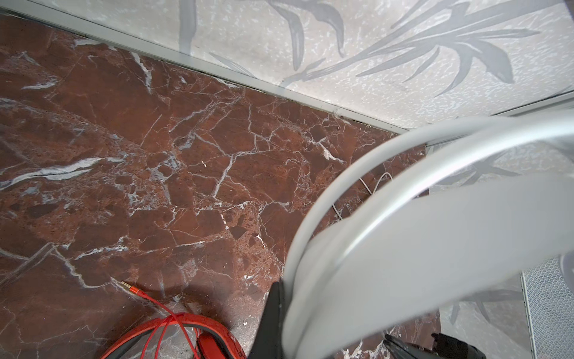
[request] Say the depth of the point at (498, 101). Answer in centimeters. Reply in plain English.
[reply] Measured from the camera, the point at (498, 101) is 53.0cm away.
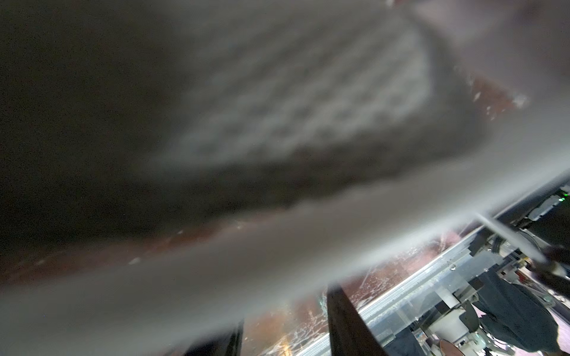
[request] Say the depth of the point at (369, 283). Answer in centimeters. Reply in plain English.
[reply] Measured from the camera, the point at (369, 283) is 18.7cm away.
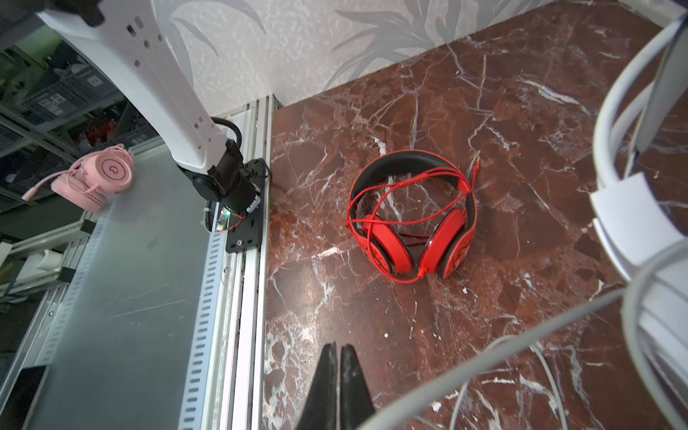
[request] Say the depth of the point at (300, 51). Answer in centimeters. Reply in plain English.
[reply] Measured from the camera, the point at (300, 51) is 57.8cm away.
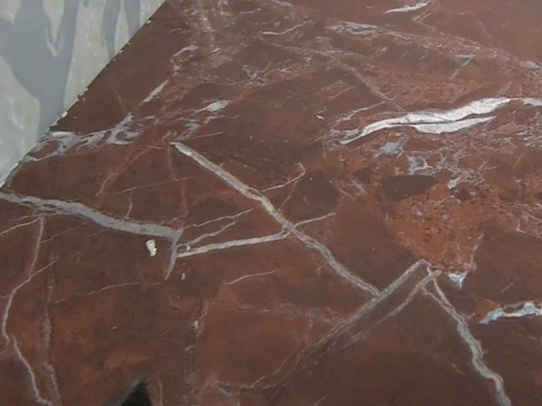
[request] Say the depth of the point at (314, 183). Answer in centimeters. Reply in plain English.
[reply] Measured from the camera, the point at (314, 183) is 23.6cm away.
